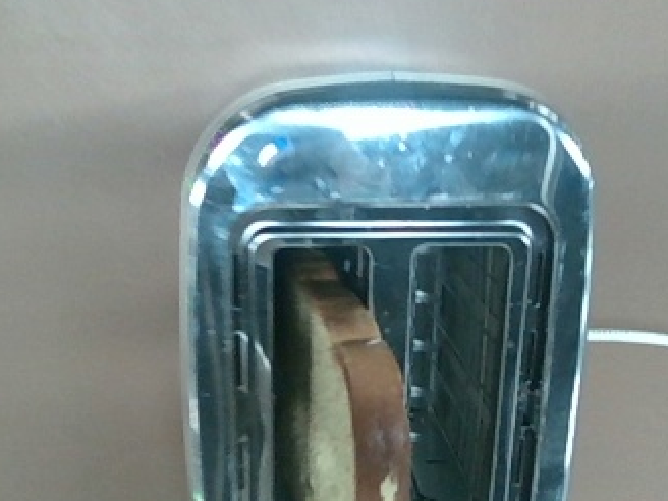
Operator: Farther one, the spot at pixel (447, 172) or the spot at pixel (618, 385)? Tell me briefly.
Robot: The spot at pixel (618, 385).
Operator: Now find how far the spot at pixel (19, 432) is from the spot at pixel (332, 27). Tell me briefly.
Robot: The distance is about 0.313 m.
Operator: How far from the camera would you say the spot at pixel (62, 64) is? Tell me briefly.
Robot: It's roughly 0.435 m from the lens.
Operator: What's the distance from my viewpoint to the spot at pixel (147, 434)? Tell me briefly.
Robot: I'd estimate 0.492 m.
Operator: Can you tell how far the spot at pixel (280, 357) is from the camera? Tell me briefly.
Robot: Roughly 0.308 m from the viewpoint.
